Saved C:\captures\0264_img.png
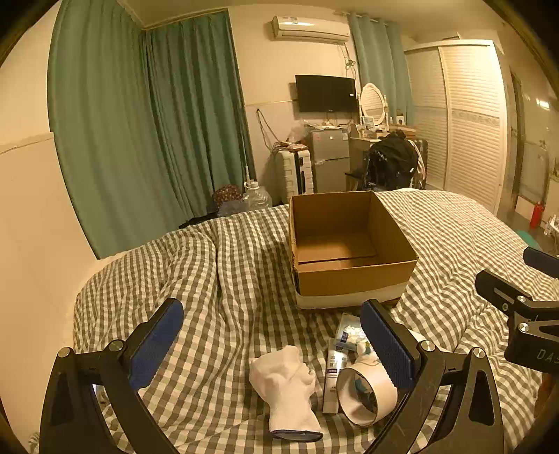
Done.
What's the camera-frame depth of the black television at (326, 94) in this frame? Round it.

58 in.

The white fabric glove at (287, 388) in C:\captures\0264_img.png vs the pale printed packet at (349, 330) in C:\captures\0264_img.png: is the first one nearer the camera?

Yes.

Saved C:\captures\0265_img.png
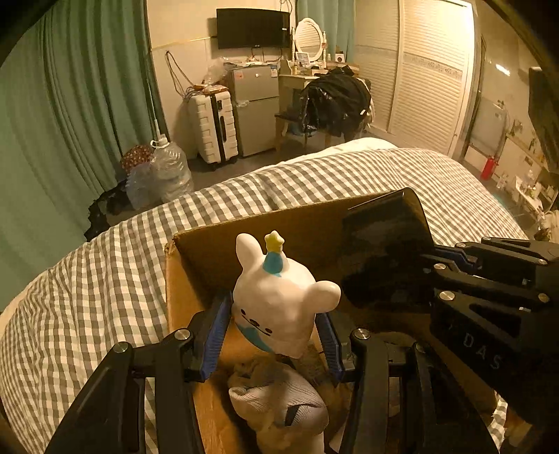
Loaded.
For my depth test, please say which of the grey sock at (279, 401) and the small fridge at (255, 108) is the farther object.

The small fridge.

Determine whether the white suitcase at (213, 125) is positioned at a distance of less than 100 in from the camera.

Yes.

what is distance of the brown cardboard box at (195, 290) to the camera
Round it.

6 in.

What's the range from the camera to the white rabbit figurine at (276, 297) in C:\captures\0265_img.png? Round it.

4 in.

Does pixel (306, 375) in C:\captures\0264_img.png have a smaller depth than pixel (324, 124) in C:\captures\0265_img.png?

Yes.

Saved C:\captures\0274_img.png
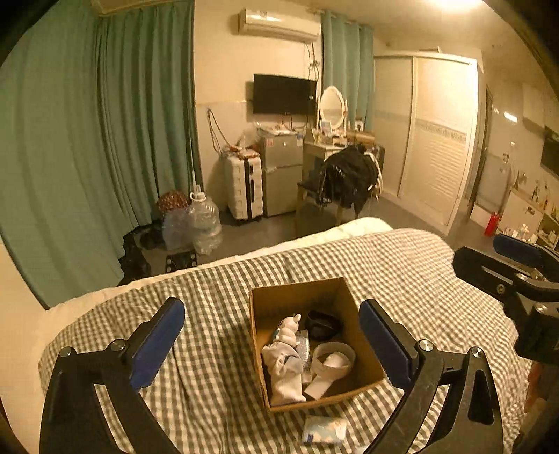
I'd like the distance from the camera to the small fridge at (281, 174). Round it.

78 in.

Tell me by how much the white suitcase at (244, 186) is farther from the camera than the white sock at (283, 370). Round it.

61 in.

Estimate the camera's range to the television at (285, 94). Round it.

74 in.

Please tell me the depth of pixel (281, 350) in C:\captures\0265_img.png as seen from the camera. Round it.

4 in.

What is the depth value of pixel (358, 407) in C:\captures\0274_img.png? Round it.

11 in.

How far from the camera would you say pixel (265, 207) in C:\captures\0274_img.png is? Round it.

83 in.

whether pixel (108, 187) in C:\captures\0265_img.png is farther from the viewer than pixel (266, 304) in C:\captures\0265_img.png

Yes.

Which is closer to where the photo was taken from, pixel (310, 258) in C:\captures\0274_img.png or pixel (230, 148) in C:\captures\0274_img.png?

Pixel (310, 258) in C:\captures\0274_img.png.

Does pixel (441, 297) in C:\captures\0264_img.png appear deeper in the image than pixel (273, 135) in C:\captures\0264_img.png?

No.

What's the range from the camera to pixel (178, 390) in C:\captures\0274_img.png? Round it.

11 in.

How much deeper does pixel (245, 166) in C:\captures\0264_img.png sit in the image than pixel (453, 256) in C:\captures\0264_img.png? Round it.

55 in.

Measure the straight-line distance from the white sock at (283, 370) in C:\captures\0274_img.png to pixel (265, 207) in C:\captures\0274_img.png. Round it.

74 in.

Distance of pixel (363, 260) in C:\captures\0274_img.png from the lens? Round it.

23 in.

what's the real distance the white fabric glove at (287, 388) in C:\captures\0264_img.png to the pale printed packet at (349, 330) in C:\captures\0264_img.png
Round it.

5 in.

